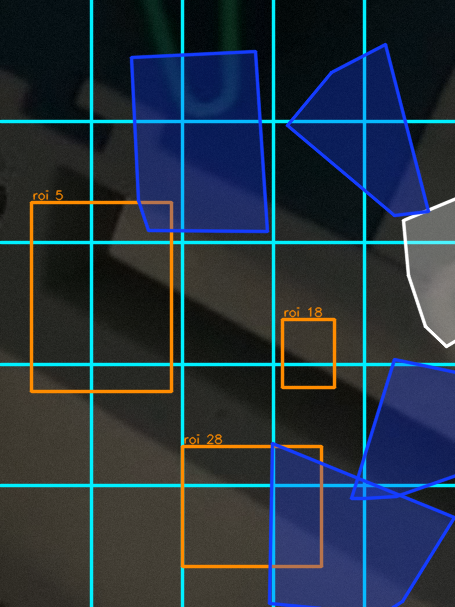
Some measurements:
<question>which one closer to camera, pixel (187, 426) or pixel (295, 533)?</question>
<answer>Going with pixel (187, 426).</answer>
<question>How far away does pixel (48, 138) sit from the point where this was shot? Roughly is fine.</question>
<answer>Roughly 17 centimetres from the viewpoint.</answer>
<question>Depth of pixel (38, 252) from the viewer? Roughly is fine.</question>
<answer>Maybe 17 centimetres.</answer>
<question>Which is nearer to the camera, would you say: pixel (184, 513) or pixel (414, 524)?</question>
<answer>That would be pixel (414, 524).</answer>
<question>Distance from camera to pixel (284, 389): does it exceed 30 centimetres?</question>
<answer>Nope</answer>
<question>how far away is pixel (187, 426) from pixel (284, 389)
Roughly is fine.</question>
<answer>Around 2 centimetres.</answer>
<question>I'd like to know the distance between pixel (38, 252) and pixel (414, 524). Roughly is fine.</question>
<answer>Best guess: 7 centimetres.</answer>
